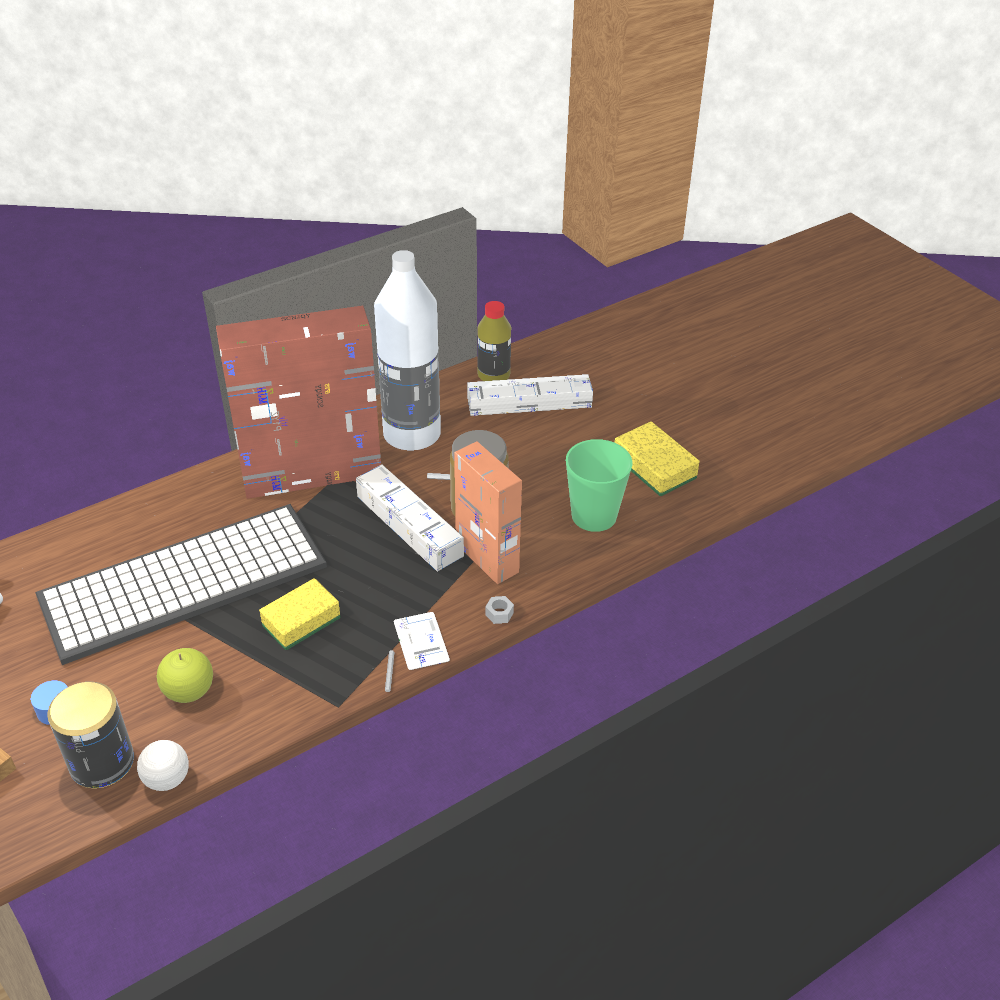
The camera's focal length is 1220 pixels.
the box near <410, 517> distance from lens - 1.67 metres
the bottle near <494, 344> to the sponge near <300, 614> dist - 0.58 metres
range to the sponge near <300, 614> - 1.55 metres
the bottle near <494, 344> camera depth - 1.90 metres
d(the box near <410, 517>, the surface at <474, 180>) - 2.52 metres
